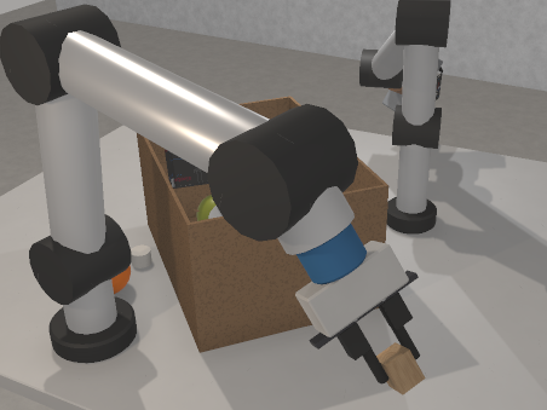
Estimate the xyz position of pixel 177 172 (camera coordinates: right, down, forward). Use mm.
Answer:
(-167, -57, 1252)

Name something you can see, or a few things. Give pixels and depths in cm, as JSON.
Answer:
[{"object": "block", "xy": [401, 368], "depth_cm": 70.5}, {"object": "cylinder", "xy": [140, 257], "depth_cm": 126.1}]

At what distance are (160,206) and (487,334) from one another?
1.806 feet

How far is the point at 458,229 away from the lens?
53.55 inches

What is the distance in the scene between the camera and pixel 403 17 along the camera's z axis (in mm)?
1123

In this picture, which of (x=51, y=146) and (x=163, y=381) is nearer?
(x=51, y=146)

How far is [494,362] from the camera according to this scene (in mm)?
1039

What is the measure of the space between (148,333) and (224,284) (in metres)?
0.17

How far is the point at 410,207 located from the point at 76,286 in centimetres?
64.0

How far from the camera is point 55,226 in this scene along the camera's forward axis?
38.40 inches

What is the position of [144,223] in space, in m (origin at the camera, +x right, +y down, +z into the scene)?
(-0.251, 0.035, 1.409)

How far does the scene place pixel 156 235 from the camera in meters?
1.30

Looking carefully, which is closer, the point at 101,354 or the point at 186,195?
the point at 101,354

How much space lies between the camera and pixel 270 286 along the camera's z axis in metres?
1.06

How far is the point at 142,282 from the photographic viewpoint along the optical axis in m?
1.23

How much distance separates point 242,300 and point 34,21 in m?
0.48

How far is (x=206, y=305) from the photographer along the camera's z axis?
1036 mm
